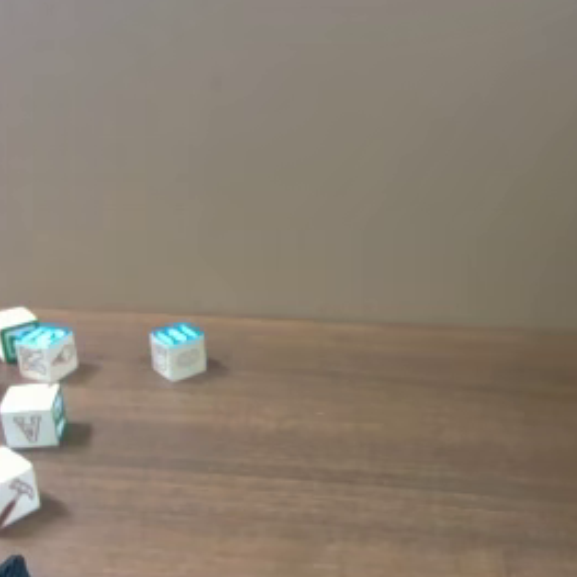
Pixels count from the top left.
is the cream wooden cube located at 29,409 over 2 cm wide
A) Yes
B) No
A)
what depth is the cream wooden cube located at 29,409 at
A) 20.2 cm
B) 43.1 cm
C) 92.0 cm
B)
